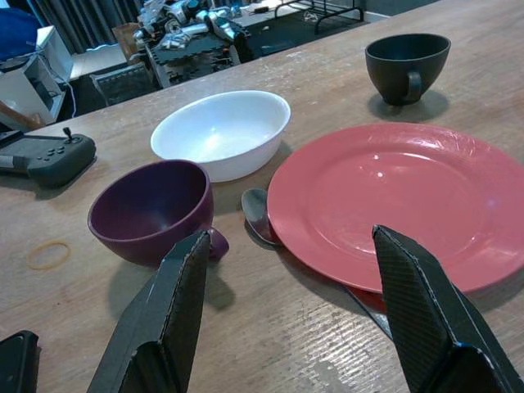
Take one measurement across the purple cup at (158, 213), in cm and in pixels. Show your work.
Real size ~ 9.6 cm
Edges: (87, 223), (213, 206)
Size in the image = sqrt((213 - 87)**2 + (223 - 206)**2) = 127 px
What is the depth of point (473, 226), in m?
0.25
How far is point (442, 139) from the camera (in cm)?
32.8
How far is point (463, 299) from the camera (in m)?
0.07
